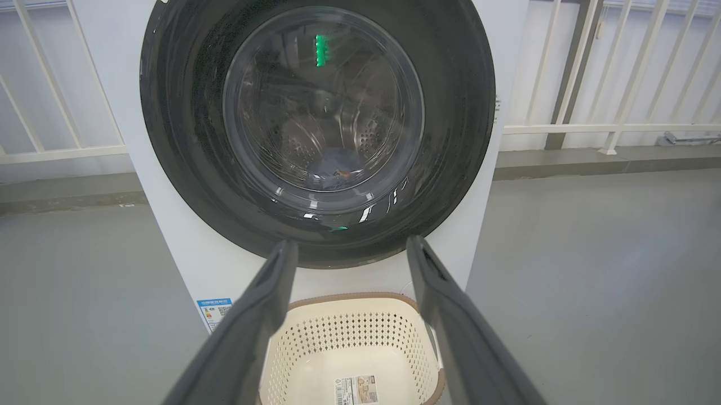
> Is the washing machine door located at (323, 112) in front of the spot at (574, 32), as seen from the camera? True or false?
true
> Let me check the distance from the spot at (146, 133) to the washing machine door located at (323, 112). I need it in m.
around 0.244 metres
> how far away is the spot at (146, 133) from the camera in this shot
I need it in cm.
around 36.8 centimetres
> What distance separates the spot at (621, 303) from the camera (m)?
around 0.636 metres
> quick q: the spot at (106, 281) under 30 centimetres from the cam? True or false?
false
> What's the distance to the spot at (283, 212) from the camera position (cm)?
around 44.6 centimetres
